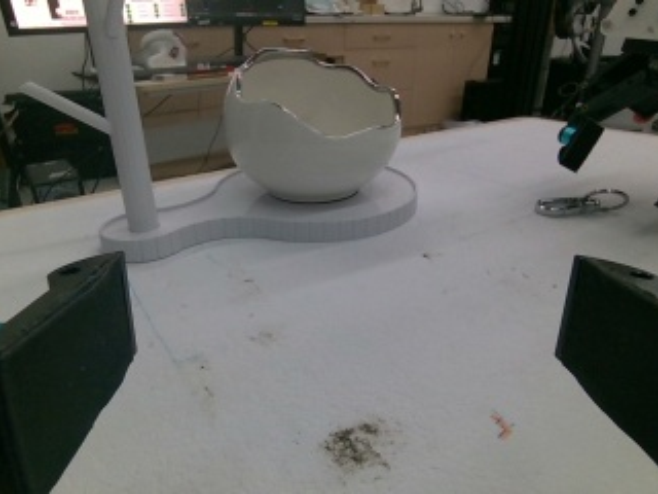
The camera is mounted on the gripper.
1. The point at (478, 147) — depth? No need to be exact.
approx. 22 inches
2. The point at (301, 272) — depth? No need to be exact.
approx. 11 inches
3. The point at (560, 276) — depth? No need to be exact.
approx. 11 inches
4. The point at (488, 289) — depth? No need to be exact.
approx. 10 inches
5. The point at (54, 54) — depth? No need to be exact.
approx. 86 inches
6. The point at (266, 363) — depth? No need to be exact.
approx. 8 inches
